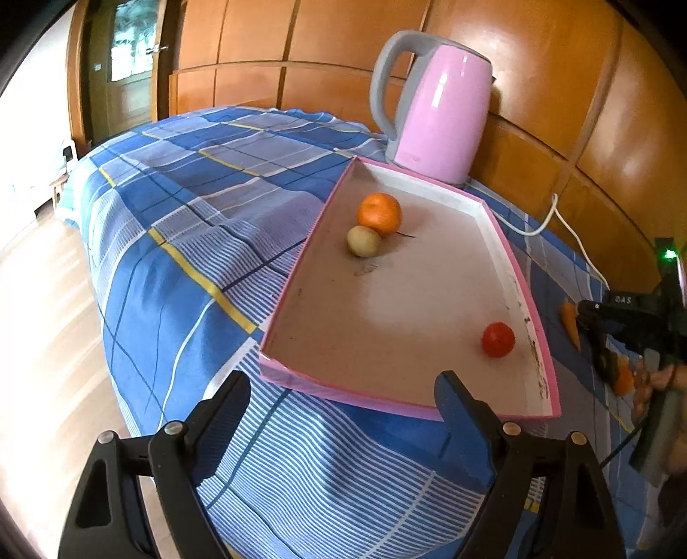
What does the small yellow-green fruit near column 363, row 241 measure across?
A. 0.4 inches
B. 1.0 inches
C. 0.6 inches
B
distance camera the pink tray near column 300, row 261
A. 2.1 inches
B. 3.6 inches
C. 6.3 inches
C
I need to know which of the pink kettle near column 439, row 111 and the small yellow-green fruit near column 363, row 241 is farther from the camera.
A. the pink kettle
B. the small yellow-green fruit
A
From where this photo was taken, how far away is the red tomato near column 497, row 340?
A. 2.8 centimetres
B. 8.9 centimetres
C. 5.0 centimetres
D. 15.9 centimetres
D
